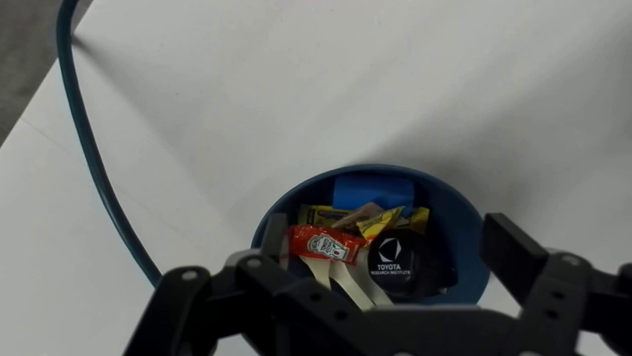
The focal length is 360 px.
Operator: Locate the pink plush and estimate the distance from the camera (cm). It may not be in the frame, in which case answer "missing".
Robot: missing
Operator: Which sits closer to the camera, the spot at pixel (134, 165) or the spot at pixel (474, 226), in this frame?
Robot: the spot at pixel (474, 226)
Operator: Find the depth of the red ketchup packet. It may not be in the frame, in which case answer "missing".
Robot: 28.6 centimetres
